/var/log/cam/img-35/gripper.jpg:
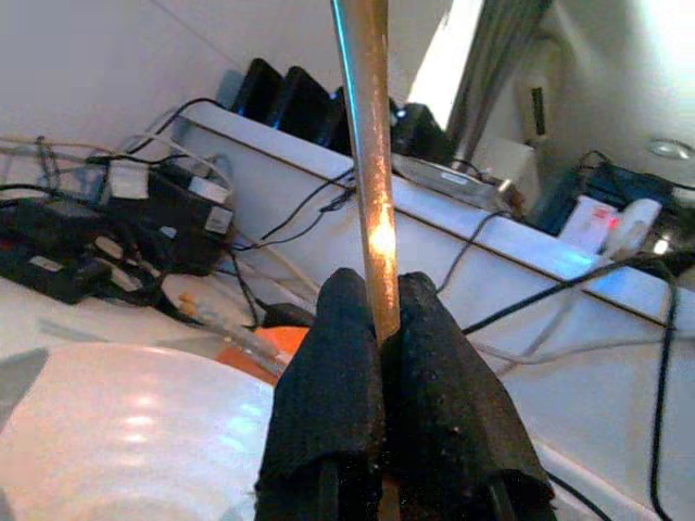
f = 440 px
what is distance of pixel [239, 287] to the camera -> 627 mm
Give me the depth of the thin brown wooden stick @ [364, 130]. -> 80 mm
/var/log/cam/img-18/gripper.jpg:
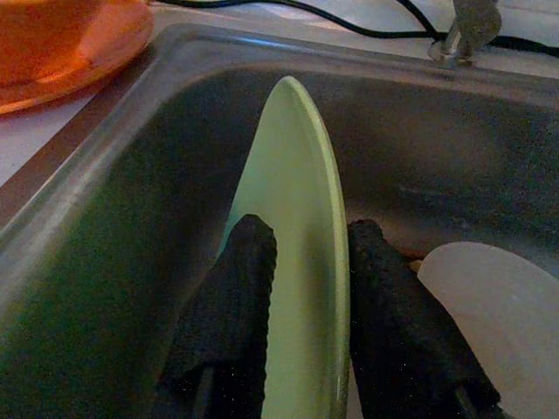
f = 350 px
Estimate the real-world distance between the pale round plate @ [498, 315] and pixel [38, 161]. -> 381 mm
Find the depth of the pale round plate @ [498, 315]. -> 326 mm
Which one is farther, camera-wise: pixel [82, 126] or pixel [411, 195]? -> pixel [411, 195]
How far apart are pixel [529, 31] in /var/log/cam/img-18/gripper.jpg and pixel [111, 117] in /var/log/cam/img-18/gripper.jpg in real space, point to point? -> 405 mm
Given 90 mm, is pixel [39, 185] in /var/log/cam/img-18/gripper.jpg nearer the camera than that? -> no
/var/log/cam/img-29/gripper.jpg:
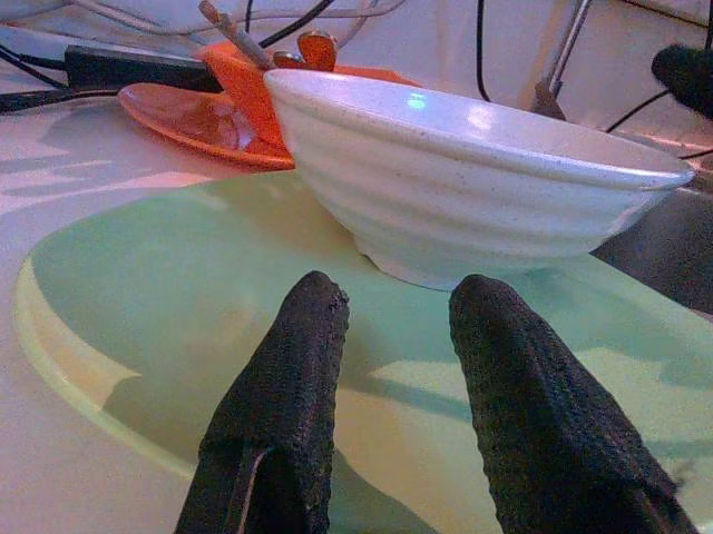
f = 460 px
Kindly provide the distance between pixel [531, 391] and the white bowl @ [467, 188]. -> 71 mm
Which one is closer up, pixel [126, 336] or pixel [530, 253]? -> pixel [126, 336]
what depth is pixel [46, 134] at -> 285 mm
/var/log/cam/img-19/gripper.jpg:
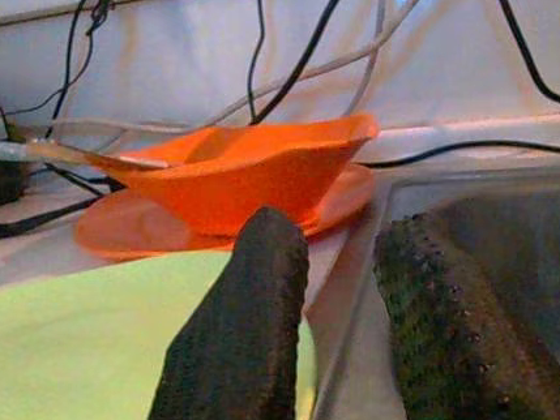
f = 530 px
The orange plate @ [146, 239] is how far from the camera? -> 360 mm
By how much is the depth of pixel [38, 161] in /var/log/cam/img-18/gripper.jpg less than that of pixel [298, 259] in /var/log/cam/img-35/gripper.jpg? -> 450 mm
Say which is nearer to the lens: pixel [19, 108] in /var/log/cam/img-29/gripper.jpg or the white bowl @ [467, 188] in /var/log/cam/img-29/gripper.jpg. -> the white bowl @ [467, 188] in /var/log/cam/img-29/gripper.jpg
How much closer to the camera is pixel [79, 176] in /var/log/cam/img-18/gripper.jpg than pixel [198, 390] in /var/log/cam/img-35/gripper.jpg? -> 53 mm
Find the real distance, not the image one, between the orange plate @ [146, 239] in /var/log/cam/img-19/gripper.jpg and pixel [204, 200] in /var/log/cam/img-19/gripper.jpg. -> 70 mm
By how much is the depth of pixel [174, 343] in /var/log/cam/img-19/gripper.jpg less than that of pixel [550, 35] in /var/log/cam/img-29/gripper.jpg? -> 508 mm
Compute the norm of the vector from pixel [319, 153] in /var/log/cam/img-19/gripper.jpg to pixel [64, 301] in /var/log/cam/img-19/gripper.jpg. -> 155 mm
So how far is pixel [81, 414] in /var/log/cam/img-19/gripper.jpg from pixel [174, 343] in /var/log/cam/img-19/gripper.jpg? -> 134 mm
